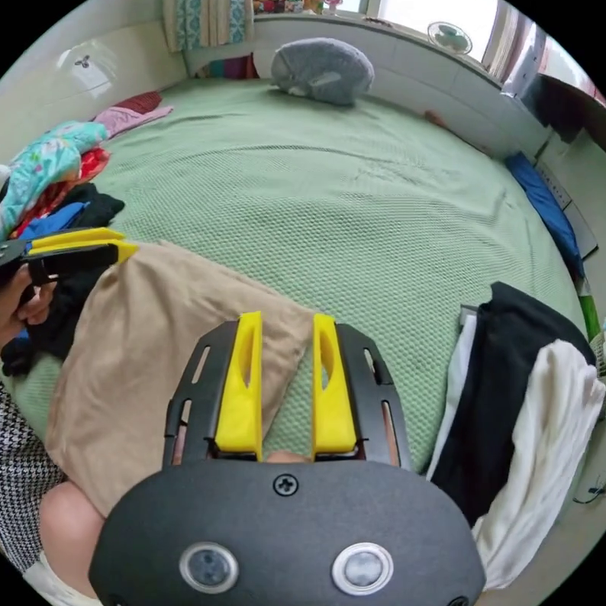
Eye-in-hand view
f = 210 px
distance camera to the surface at [372, 267]: 264 mm
depth to the surface at [274, 388]: 187 mm
farther from lens, the surface at [245, 132] or the surface at [272, 434]: The surface at [245, 132]
depth gap the surface at [386, 185] vs the surface at [275, 401]: 169 mm
